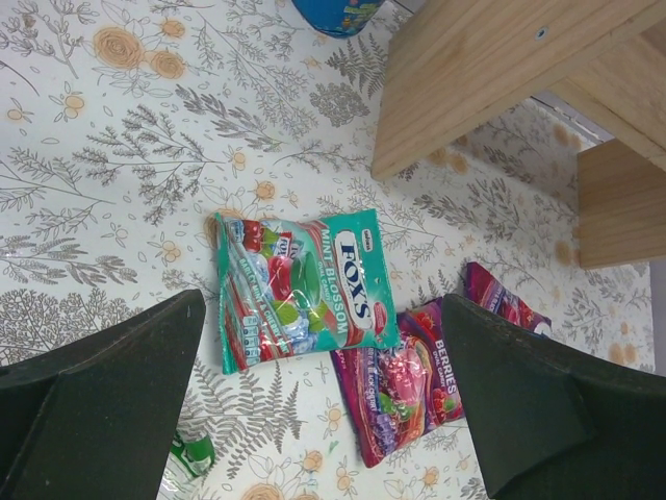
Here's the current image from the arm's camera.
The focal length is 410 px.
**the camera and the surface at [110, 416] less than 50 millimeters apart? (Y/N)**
N

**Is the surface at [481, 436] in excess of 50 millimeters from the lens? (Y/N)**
Y

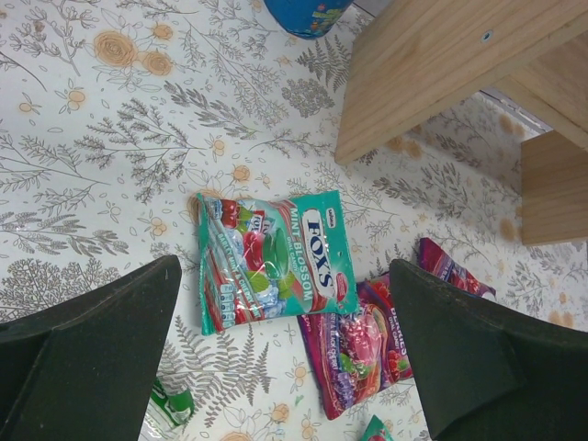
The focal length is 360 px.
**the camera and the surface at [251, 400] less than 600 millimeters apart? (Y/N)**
Y

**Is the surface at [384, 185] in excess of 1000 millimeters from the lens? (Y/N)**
N

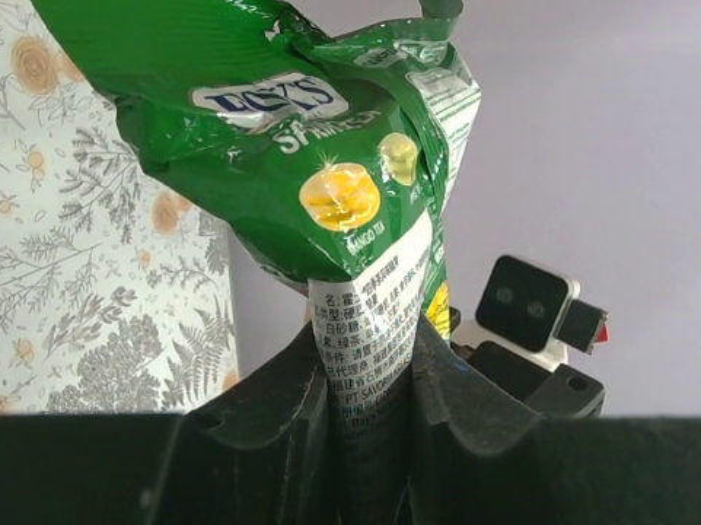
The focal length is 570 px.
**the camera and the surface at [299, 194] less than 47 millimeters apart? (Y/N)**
N

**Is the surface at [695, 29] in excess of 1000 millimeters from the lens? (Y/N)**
N

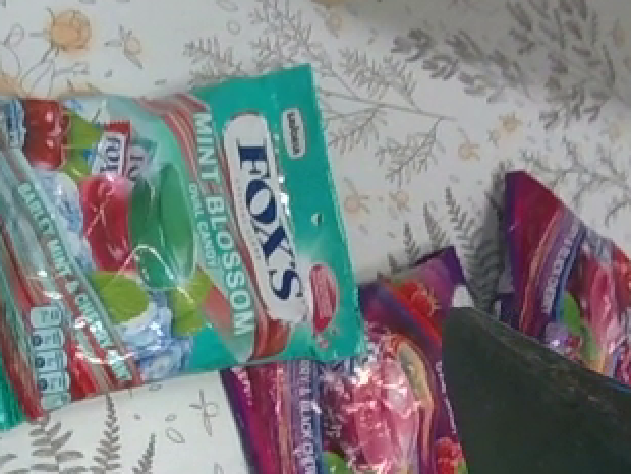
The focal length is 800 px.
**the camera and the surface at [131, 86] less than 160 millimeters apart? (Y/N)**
N

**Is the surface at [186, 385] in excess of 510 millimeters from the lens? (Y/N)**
N

